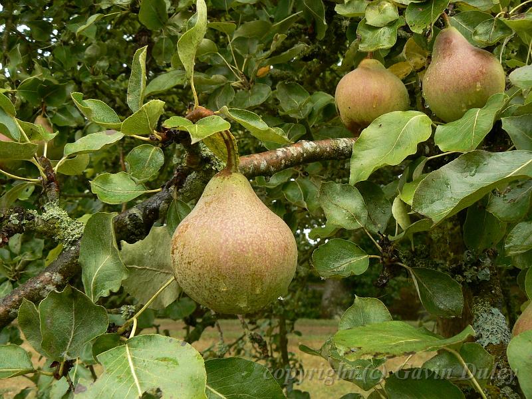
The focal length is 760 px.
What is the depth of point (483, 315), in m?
0.555
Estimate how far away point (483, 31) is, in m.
0.535
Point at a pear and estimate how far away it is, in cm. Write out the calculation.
Pixel: (233, 248)
Edge pixels: (217, 173), (247, 312)
Apparent size = sqrt((247 - 217)**2 + (312 - 173)**2) = 142 px
Real size ~ 8.3 cm
Depth = focal length * real size / apparent size = 760 * 8.3 / 142 = 44.4 cm
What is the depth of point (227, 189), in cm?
47.2
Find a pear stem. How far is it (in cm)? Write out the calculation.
Pixel: (230, 152)
Edge pixels: (227, 130), (233, 172)
Apparent size = sqrt((233 - 227)**2 + (172 - 130)**2) = 42 px
Real size ~ 2.7 cm
Depth = focal length * real size / apparent size = 760 * 2.7 / 42 = 48.9 cm
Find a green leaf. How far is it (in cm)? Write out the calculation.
Pixel: (394, 338)
Edge pixels: (334, 340), (474, 333)
Apparent size = sqrt((474 - 334)**2 + (340 - 333)**2) = 140 px
Real size ~ 7.4 cm
Depth = focal length * real size / apparent size = 760 * 7.4 / 140 = 40.2 cm
